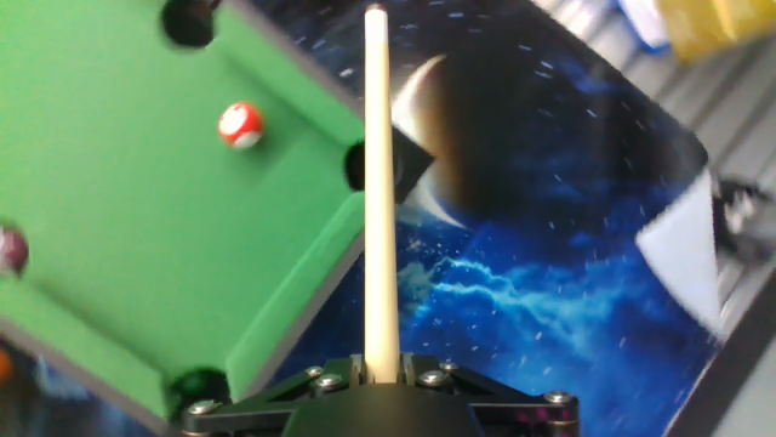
To carry the cue over to the ball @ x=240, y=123, should the arm head toward the left side of the frame?
Options: no | yes
yes
Of the ball and the cue, is the ball the one that isn't nearer the camera?
Options: no | yes
yes
Suppose scene points in front of the lens get negative z values. Which object's z is the maximum of the two, the ball or the cue?
Options: the cue | the ball
the cue
Splitting the photo down the middle, which half would be safe to throw away if the ball is needed, right or left?
Options: right | left
right
